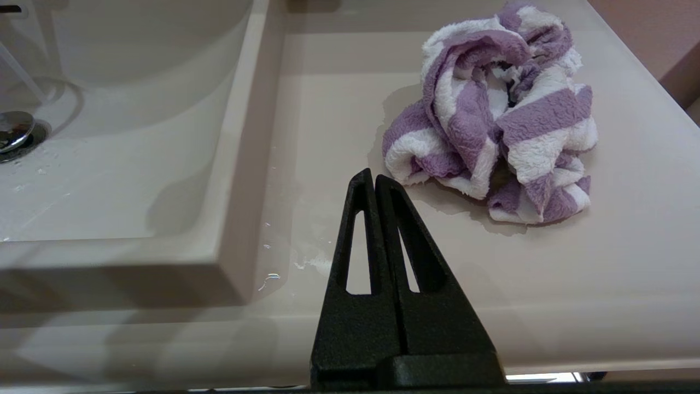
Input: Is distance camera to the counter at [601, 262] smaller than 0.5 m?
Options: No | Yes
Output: Yes
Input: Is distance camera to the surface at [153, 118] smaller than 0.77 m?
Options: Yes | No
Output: Yes
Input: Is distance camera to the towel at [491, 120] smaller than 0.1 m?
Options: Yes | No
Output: No
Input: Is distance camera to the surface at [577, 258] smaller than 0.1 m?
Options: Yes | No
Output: No
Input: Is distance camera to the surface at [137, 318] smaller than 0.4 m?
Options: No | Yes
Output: Yes
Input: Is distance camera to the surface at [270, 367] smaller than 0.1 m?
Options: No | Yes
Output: No
